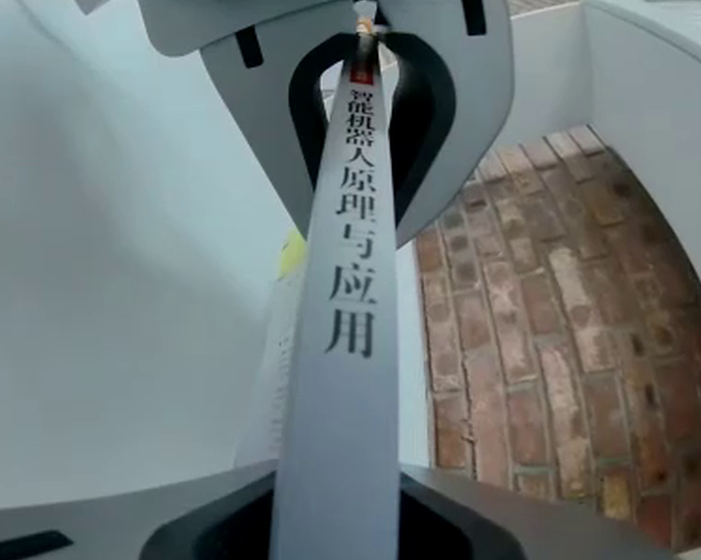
distance camera the spot at pixel (497, 403)
Give it in cm.
Approximately 37.8 centimetres.

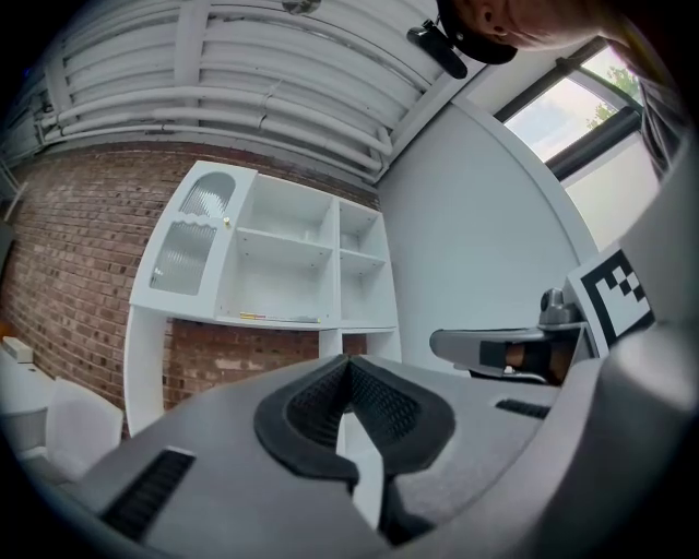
distance camera the spot at pixel (376, 246)
Give it in cm.
Approximately 94.4 centimetres.

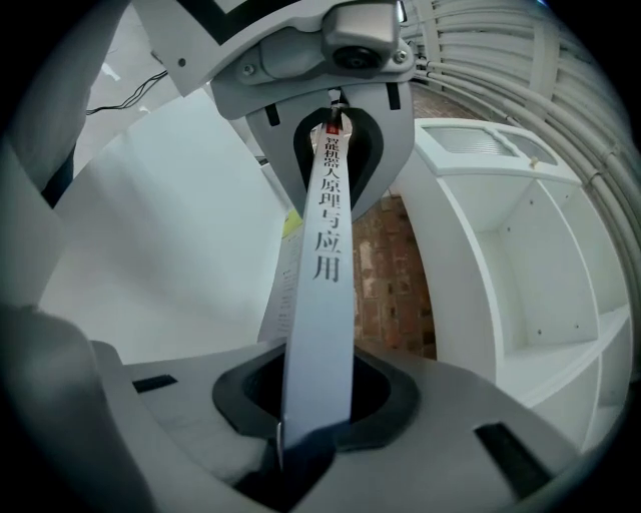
distance camera the spot at pixel (397, 138)
Give it in cm.
Approximately 6.7 centimetres.

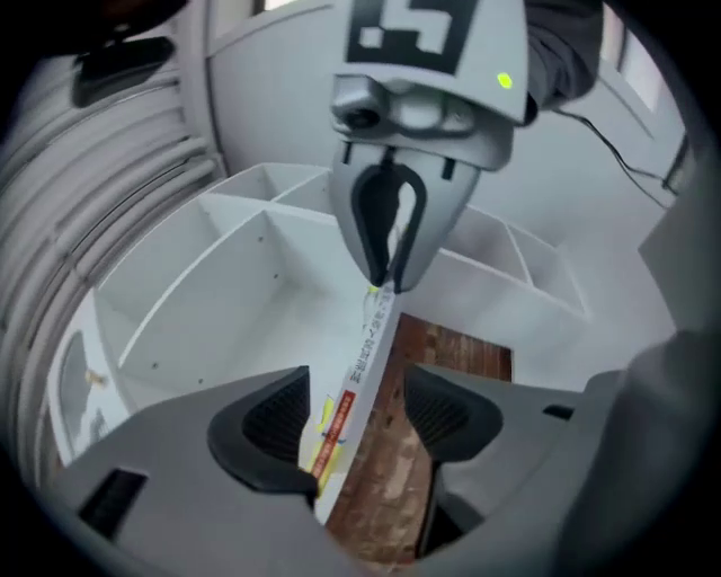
distance camera the spot at pixel (265, 251)
Give it in cm.
Approximately 38.2 centimetres.

